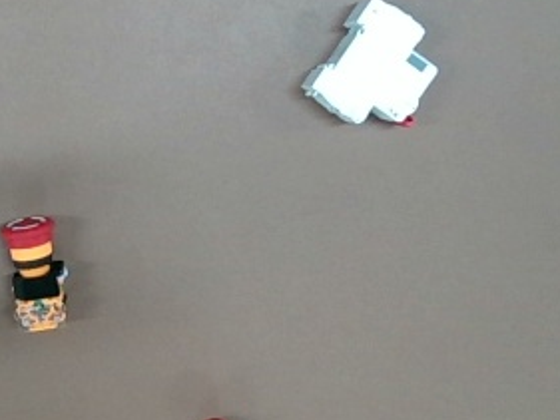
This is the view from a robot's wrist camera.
Along the viewing direction, how far away is the surface at (90, 56), in cm?
52.8 cm.
How far does the camera sit from the surface at (142, 96), in cm?
54.0 cm.
Tell me how far into the scene the surface at (425, 86) sits, measured from the camera. Give it in cm.
54.5 cm.
